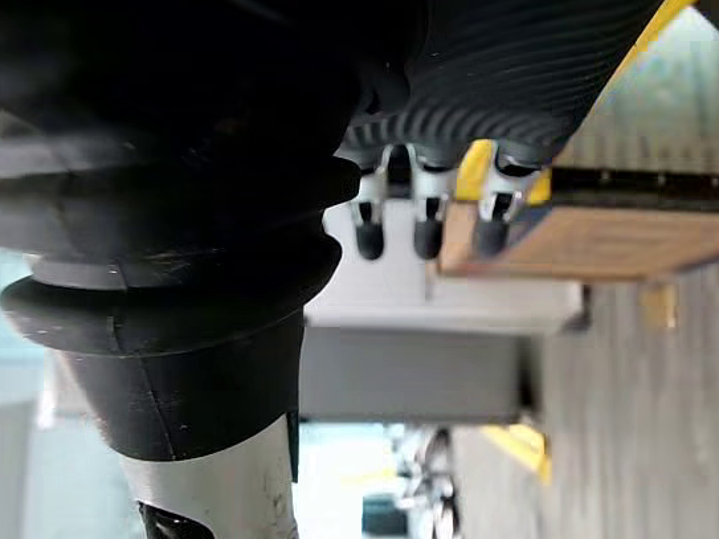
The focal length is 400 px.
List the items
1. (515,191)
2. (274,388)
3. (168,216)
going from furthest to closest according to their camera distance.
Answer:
(515,191)
(274,388)
(168,216)

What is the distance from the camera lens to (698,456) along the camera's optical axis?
2.675 ft

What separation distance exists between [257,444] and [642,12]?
102mm

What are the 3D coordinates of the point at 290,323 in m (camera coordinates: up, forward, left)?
(-0.010, 0.071, 0.012)

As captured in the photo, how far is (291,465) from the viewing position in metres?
0.087

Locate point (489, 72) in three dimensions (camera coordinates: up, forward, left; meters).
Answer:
(0.036, 0.076, -0.024)

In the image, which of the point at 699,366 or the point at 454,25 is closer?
the point at 454,25

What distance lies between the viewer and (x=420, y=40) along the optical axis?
2.55 inches

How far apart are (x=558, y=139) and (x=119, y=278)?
9.9cm

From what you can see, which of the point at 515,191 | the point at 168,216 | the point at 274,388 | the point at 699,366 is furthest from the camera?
the point at 699,366

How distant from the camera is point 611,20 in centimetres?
6.7

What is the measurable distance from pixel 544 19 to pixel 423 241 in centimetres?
12.8

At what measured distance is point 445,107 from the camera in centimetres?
8.6

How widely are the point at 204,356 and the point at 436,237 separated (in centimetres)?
14.2

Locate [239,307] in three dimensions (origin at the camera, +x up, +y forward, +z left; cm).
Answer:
(-0.6, 5.9, 1.7)

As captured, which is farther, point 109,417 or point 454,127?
point 454,127

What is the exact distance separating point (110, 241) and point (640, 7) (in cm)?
8.7

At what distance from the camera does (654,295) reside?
0.952 meters

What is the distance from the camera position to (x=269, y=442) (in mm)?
78

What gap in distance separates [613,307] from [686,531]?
550 mm

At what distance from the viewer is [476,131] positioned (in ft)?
0.312

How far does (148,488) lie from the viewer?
0.240 ft

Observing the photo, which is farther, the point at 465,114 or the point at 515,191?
the point at 515,191
